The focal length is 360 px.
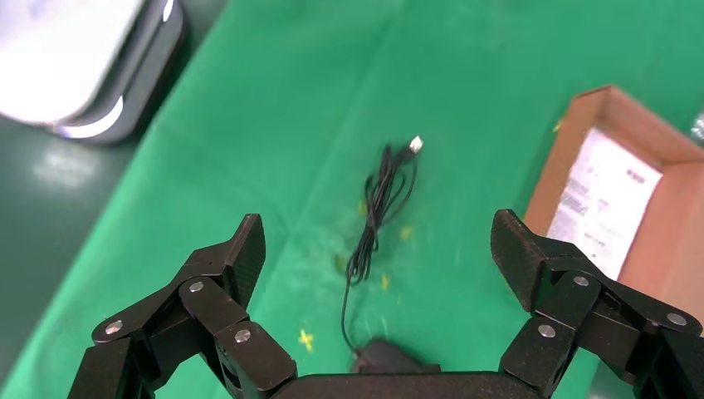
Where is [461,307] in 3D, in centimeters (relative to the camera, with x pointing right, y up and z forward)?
(12.5, -12.2, 42.2)

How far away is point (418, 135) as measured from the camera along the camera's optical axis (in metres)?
0.415

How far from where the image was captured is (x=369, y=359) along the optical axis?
1.270 ft

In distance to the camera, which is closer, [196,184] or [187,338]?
[187,338]

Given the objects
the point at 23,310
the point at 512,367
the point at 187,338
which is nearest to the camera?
the point at 512,367

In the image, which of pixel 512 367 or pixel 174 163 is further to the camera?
pixel 174 163

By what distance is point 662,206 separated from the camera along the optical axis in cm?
48.9

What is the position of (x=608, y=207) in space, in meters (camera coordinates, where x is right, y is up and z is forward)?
(0.339, -0.005, 0.480)

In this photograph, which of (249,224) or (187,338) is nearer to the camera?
(187,338)

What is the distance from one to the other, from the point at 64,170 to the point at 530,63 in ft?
1.736

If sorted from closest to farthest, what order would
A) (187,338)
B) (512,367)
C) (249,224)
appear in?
1. (512,367)
2. (187,338)
3. (249,224)

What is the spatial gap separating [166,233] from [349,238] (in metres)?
0.179

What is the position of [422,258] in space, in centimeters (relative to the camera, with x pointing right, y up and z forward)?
(7.8, -6.3, 41.2)

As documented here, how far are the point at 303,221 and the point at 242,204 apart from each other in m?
0.063

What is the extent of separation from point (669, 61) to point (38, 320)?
835 mm

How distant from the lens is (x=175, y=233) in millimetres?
343

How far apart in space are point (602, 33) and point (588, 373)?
1.508 ft

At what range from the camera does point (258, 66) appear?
36.8cm

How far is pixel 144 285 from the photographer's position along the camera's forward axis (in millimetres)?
334

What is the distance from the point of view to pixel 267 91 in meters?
0.370

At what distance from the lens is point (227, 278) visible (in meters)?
0.111

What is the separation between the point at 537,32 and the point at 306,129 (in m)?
0.334

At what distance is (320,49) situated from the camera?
387 millimetres
